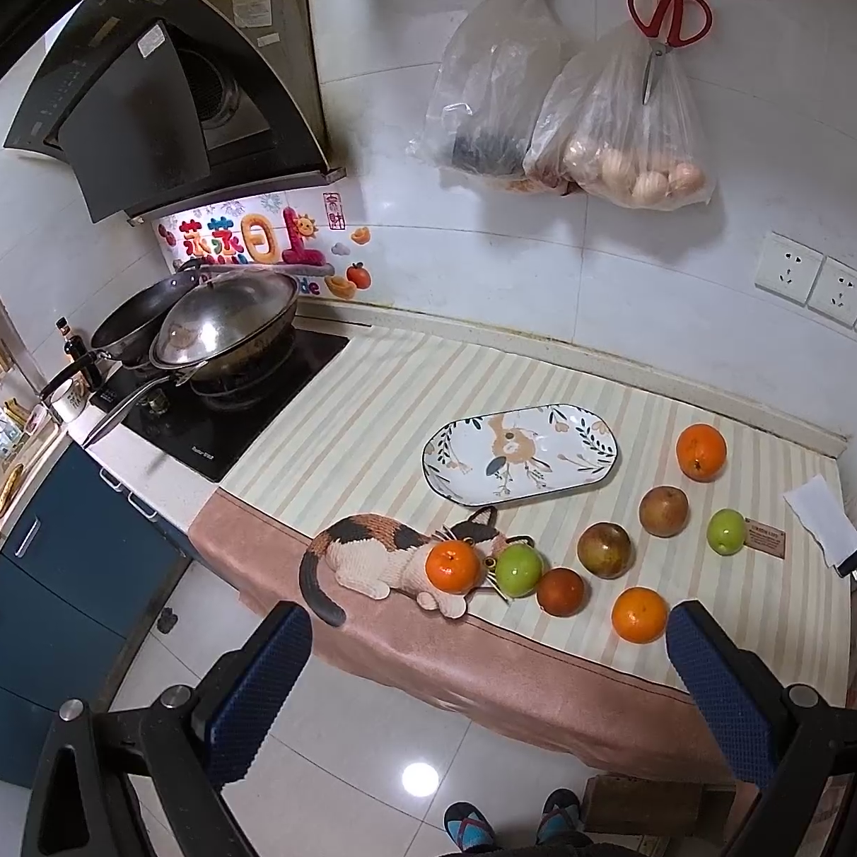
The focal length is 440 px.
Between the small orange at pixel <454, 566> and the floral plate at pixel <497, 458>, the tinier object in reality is the small orange.
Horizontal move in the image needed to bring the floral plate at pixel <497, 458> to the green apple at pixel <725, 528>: right.
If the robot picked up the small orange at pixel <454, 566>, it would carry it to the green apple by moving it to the right in the frame.
